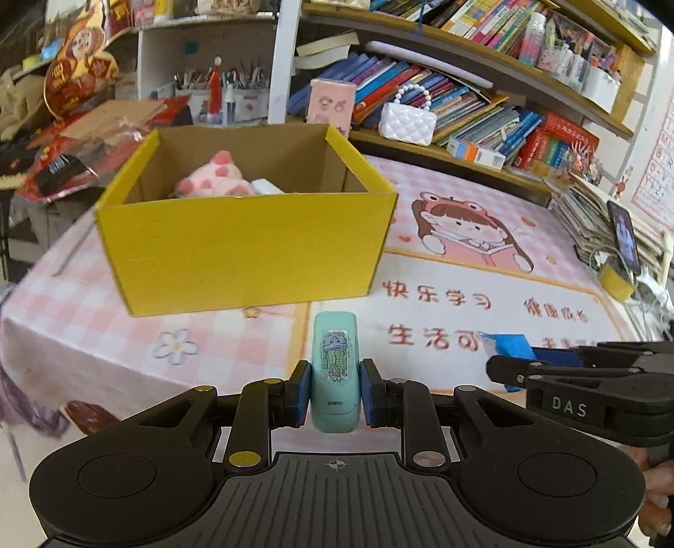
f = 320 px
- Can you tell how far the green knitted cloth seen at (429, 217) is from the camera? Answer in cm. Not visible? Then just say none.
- none
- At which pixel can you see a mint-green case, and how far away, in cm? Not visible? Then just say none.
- (335, 371), 12.7 cm
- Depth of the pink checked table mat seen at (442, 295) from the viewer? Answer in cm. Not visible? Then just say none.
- Approximately 35.0 cm.
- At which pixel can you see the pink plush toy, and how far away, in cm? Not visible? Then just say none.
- (210, 181), 32.9 cm
